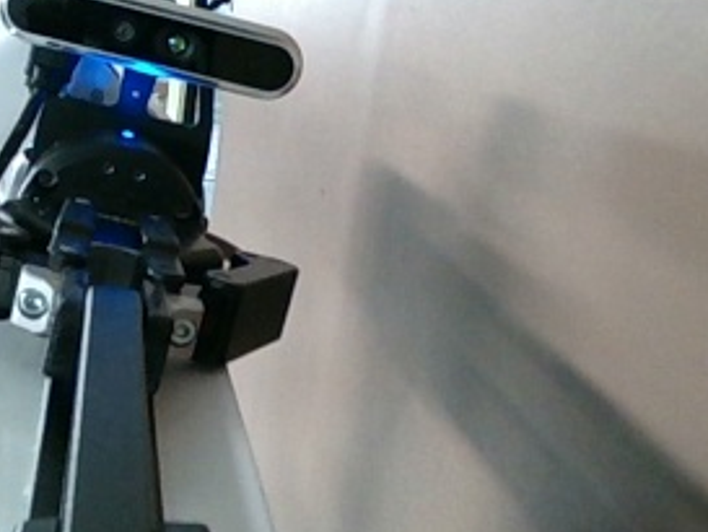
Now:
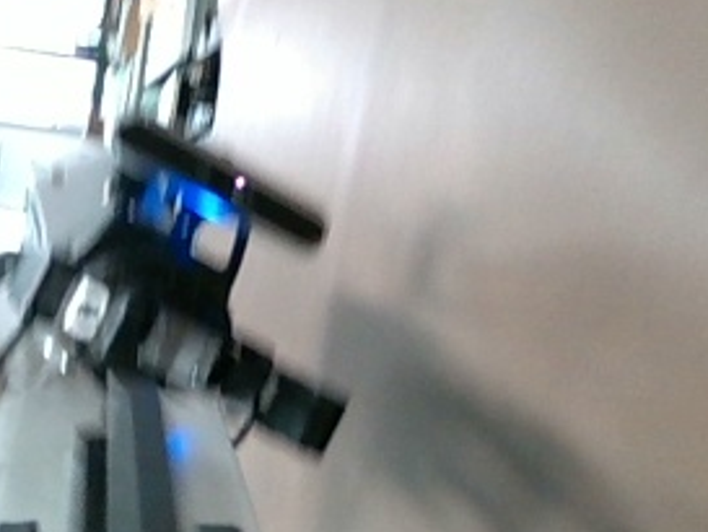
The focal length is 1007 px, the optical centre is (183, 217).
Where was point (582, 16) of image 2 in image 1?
out of view
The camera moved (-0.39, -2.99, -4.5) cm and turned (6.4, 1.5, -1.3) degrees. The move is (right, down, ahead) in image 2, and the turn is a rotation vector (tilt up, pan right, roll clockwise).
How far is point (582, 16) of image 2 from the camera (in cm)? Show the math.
Match in image 1: out of view, so can't triangulate
Estimated depth ≈ 36.4 cm
